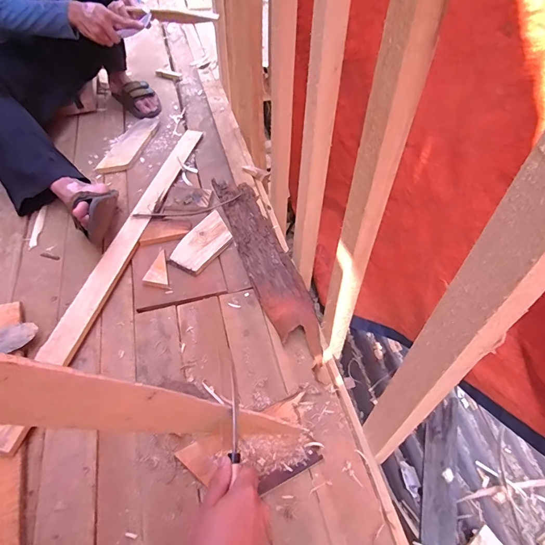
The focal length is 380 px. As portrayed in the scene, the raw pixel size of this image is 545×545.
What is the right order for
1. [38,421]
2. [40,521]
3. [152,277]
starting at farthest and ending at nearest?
[152,277], [40,521], [38,421]

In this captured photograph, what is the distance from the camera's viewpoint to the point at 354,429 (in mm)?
654

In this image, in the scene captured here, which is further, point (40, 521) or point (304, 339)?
point (304, 339)

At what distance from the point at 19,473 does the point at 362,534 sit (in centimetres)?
52.8

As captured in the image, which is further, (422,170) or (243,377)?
(422,170)

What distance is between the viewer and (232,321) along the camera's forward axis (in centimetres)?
78.3

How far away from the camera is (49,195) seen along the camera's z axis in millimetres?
978

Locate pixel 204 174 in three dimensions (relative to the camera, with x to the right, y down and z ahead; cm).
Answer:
(-18.9, -27.1, 106.9)

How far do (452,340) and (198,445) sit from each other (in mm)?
450

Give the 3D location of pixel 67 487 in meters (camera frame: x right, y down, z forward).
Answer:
(-0.318, 0.334, 0.597)

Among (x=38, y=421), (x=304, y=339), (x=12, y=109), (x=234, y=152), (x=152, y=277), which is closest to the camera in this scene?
(x=38, y=421)

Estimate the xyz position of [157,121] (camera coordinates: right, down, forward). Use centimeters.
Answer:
(-36.6, -47.9, 122.2)

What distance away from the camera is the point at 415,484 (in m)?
1.093

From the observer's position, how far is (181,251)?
87.0cm

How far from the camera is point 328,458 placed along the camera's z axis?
0.620m

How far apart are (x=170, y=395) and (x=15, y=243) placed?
30.01 inches

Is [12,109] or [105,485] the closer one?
[105,485]

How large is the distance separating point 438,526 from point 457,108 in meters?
0.985

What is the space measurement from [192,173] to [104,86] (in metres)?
0.637

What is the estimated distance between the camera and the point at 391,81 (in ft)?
1.206

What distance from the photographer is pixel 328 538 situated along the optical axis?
1.808ft

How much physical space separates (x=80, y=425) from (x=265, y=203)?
0.776 meters

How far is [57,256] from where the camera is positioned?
35.09 inches
